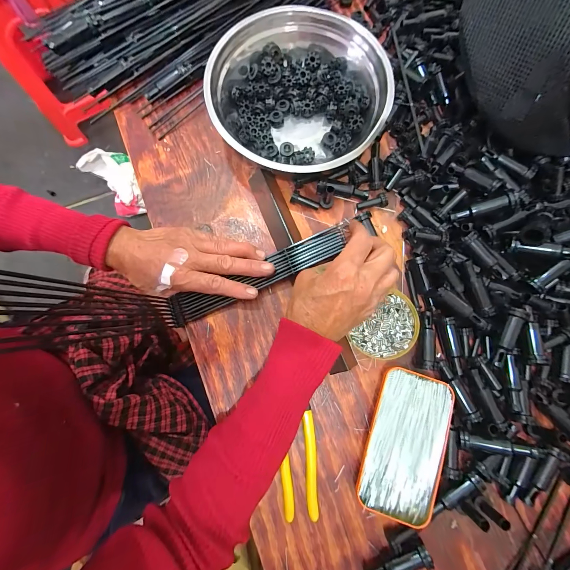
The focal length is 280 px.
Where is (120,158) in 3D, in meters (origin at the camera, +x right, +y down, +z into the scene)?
(-0.657, -0.505, 1.102)

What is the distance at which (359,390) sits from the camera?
317 mm

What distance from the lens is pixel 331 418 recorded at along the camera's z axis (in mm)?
313

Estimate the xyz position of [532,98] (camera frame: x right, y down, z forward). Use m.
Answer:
(0.279, -0.211, 0.312)

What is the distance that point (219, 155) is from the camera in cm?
37.8

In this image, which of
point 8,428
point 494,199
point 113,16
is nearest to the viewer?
point 8,428

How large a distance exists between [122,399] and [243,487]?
218mm

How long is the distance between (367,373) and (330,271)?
0.141 metres

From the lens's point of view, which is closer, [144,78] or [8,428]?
[8,428]

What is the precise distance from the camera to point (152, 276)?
12.29 inches

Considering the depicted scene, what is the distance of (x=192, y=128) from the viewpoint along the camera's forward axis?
1.260 feet

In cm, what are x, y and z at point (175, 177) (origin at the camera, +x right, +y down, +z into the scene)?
(-14.7, -14.5, 37.1)

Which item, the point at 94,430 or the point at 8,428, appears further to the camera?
the point at 94,430

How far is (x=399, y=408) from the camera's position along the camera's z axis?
1.004 ft

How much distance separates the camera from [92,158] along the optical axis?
108.2 centimetres

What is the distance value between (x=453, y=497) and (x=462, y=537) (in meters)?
0.048

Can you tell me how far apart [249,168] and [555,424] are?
1.540ft

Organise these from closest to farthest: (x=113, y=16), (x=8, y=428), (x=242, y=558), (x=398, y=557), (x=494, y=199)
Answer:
1. (x=8, y=428)
2. (x=398, y=557)
3. (x=494, y=199)
4. (x=113, y=16)
5. (x=242, y=558)

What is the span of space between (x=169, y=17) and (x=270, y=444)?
556 millimetres

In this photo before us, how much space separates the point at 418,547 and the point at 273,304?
287 millimetres

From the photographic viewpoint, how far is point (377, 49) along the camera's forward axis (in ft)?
1.088

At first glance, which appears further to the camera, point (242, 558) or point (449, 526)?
point (242, 558)

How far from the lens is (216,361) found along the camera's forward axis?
1.063ft
